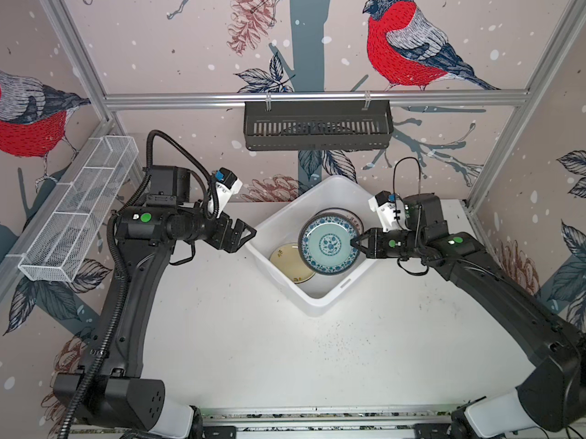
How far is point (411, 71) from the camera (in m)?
0.921
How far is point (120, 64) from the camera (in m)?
0.893
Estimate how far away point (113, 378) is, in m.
0.396
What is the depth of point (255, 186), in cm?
122.3
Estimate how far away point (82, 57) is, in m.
0.841
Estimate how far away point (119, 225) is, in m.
0.489
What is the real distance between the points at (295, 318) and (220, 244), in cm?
41.5
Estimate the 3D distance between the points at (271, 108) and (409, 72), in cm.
39.2
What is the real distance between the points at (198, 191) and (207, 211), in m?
0.641
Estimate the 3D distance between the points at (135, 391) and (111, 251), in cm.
18.7
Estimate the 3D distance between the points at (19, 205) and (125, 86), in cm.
43.9
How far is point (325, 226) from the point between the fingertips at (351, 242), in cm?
7.5
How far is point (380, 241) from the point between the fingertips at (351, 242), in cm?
10.4
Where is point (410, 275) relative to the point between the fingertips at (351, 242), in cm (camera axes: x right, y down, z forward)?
10.5, 6.7, -10.6
